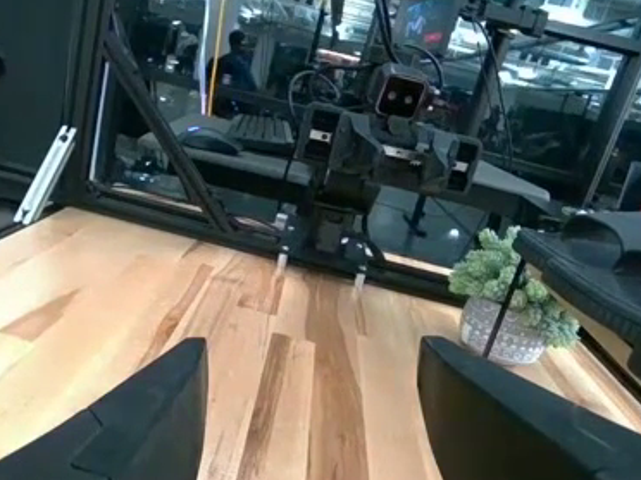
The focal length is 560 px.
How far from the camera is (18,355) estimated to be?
0.40 meters

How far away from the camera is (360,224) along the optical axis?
2.646 ft

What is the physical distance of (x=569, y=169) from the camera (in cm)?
369.8

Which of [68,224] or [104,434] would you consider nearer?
[104,434]

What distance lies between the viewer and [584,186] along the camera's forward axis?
372.4 centimetres

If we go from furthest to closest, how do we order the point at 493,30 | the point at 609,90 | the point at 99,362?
the point at 609,90, the point at 493,30, the point at 99,362

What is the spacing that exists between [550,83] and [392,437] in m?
3.57

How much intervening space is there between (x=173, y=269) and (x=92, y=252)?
9.4 cm

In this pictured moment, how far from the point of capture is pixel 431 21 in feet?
3.95

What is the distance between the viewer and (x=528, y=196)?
1095 millimetres

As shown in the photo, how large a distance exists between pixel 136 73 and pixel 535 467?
2.451 feet

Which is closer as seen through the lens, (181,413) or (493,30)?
(181,413)

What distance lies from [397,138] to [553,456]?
0.54 metres

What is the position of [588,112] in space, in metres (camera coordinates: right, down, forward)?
(1.613, -0.770, 3.603)

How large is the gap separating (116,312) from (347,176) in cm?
35.8

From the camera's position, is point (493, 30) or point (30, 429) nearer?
point (30, 429)

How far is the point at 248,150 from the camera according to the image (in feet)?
3.80

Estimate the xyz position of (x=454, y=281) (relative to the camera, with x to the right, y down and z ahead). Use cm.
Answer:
(14.7, 4.7, 64.5)

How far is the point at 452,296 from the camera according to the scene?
2.582 feet

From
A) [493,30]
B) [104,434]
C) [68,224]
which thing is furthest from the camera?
[493,30]

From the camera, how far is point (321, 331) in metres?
0.59

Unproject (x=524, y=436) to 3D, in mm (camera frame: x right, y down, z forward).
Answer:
(25, 25, 72)

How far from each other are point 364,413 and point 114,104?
1.810 ft
